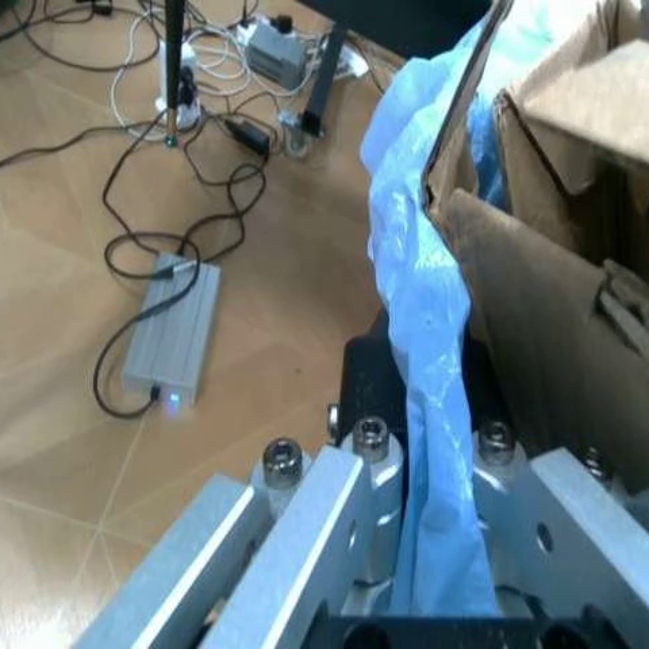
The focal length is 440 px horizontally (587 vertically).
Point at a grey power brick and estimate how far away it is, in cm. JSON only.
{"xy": [275, 54], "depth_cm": 142.4}
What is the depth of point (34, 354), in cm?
79.6
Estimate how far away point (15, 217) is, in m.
0.92
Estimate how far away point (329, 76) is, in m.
1.34
